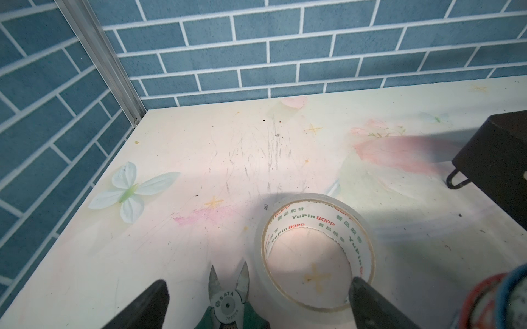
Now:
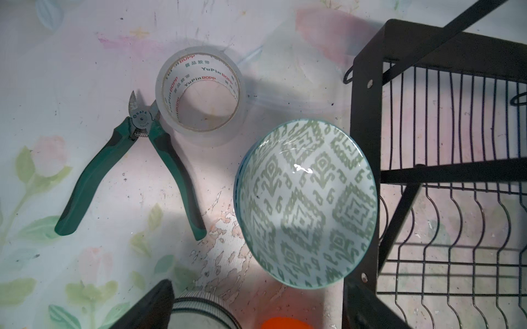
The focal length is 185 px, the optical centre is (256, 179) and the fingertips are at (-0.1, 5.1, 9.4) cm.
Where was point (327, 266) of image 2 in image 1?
out of view
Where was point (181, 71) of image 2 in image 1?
[273, 226]
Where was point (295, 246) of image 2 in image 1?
out of view
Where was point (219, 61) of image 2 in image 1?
[320, 203]
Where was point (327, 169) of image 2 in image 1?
out of view
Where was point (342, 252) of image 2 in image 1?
out of view
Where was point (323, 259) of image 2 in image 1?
out of view
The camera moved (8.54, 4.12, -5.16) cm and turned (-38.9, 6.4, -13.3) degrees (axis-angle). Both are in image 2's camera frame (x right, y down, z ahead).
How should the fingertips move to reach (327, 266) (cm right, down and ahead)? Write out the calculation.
Match in image 1: out of view, so can't triangulate
Depth by eye ~ 15.3 cm
Right of the camera ~ 5.9 cm
Down from the camera ~ 6.7 cm
Offset = (right, down, depth) - fingertips = (5.9, 6.7, 15.3) - (-0.1, 5.1, 9.4) = (6.0, 1.6, 5.9) cm
Is that point where the fingertips would close? no
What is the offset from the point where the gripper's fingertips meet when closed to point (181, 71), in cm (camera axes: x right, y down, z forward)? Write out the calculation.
Match in image 1: (273, 226)
Lens distortion: small
Corrected for the turn = (273, 226) rotated by (38.9, -6.4, 13.3) degrees = (256, 96)
Parallax in x = 256 - 181 = 75 px
Pixels from centre = 256 - 256 = 0 px
Depth = (focal length * move right - pixels from centre * move ahead) / parallax = (185 * 8.54 - 0 * (-5.16)) / 75 = (1579.9 - 0) / 75 = 1579.9 / 75 = 21.1 cm
Right of the camera ~ -8.6 cm
Down from the camera ~ -11.6 cm
Offset = (right, down, depth) - fingertips = (-8.6, -11.6, 21.1) - (-0.1, 5.1, 9.4) = (-8.5, -16.7, 11.7) cm
Is that point where the fingertips would close? no
